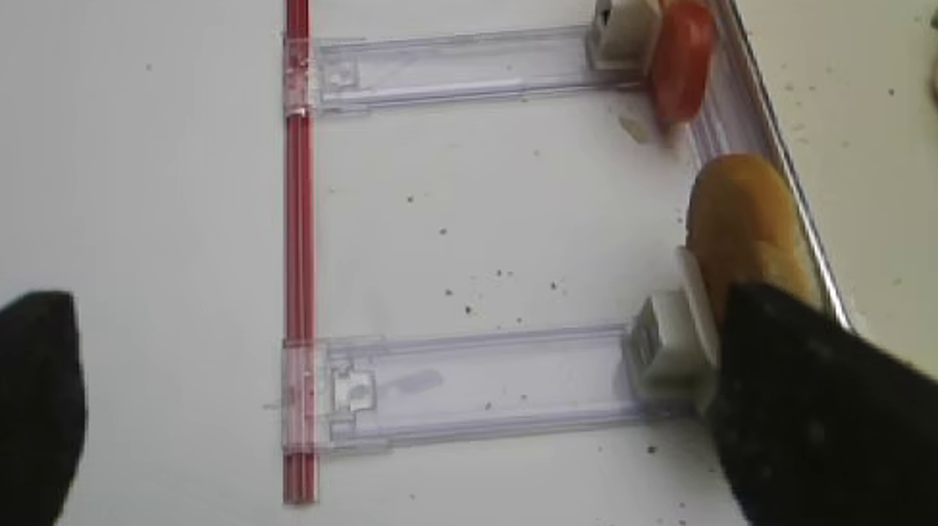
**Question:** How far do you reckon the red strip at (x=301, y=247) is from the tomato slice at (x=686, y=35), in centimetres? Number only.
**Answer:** 16.4

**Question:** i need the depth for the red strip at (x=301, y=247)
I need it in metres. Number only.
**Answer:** 0.364

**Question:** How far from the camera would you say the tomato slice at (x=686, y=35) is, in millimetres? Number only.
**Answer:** 342

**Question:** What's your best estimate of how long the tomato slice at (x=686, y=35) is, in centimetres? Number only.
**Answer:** 4.8

